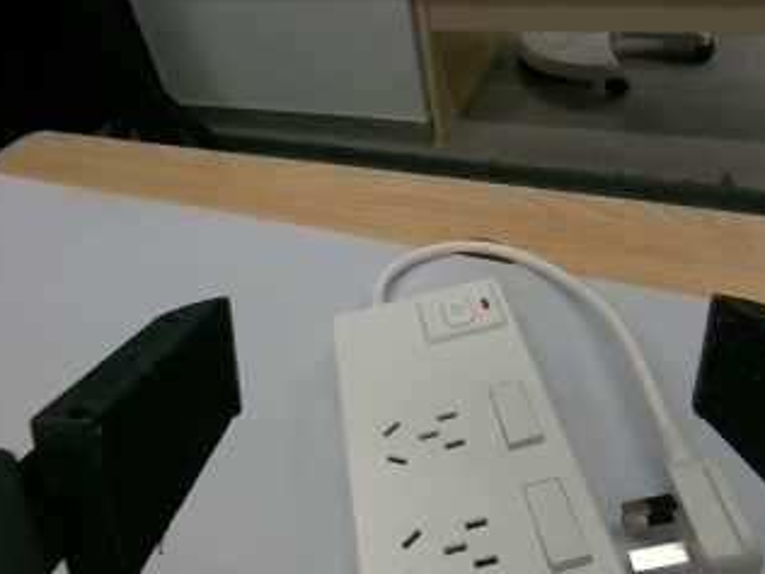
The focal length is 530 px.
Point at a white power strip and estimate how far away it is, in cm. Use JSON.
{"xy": [473, 500], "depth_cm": 18.8}
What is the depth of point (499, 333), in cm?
23.8
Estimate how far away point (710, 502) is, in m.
0.17
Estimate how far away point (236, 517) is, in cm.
22.2
